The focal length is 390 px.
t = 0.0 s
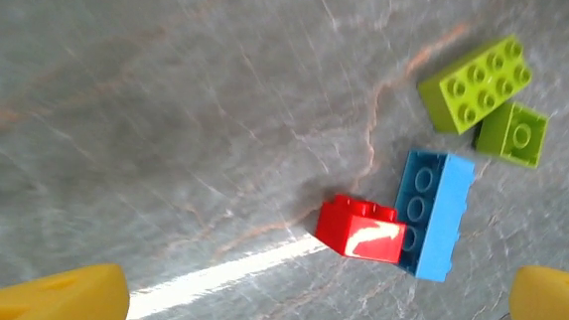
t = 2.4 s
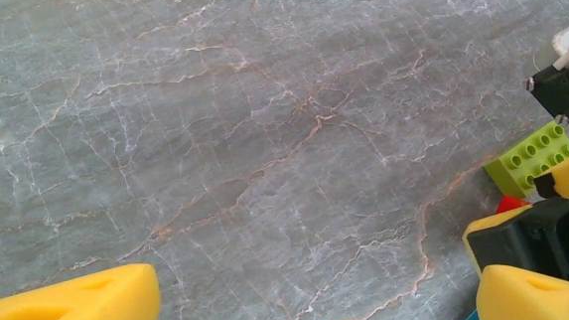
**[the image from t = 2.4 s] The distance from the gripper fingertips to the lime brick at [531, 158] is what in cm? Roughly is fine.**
24 centimeters.

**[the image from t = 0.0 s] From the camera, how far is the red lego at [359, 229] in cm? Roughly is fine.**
18 centimeters.

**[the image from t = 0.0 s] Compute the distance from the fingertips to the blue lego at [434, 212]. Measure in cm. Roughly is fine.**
12 centimeters.

